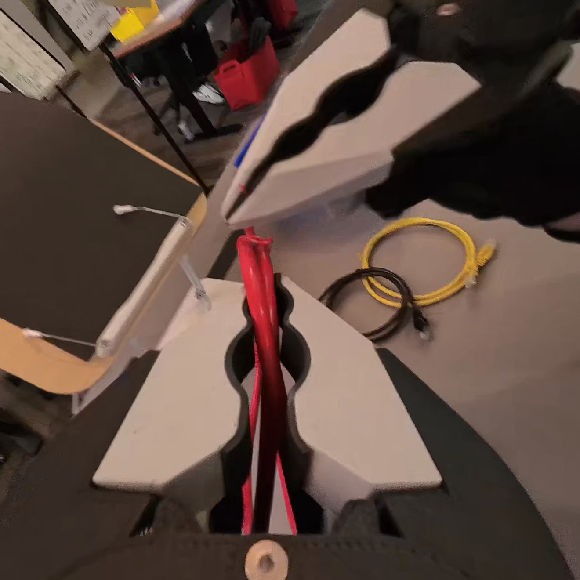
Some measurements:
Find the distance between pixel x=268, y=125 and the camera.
It's roughly 14.4 cm from the lens.
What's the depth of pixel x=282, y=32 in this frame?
Depth: 325.7 cm.
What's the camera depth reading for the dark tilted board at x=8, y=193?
45.2 cm, roughly.
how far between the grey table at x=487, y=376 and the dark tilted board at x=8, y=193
My estimate is 62.2 cm.
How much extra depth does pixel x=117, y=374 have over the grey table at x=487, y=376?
Approximately 25.2 cm.
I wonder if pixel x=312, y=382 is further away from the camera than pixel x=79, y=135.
No
